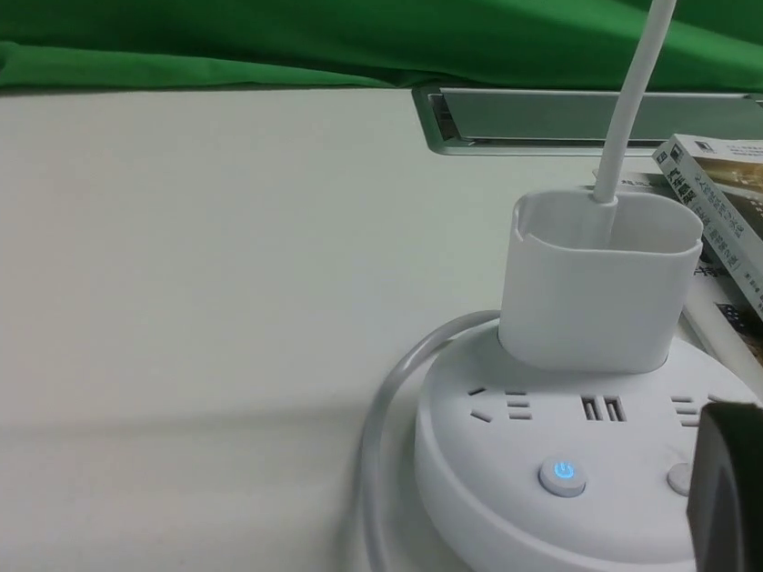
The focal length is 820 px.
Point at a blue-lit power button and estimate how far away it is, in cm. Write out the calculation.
Position in the image: (560, 475)
Opposite edges: (539, 469), (585, 485)
Apparent size = sqrt((585 - 539)^2 + (485 - 469)^2) = 49 px
Actual size ≈ 1.5 cm
Depth = focal length * actual size / apparent size = 820 * 1.5 / 49 = 25.1 cm
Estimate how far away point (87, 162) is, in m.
0.500
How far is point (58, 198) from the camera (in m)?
0.461
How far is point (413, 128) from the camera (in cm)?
57.5
